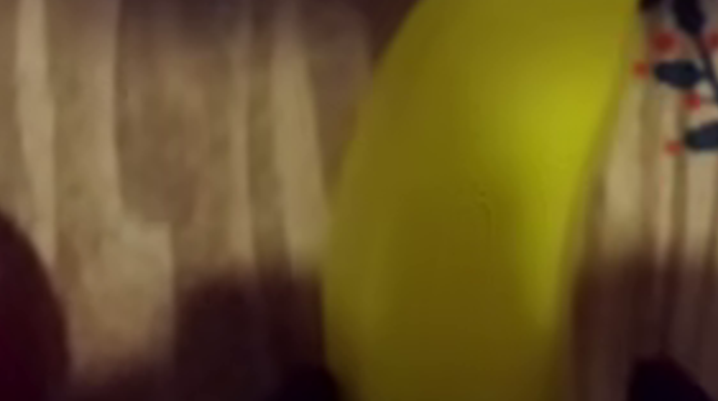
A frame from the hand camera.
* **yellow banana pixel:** (494, 243)
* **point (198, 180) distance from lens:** 14.9 centimeters
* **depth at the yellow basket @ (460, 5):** not in the image
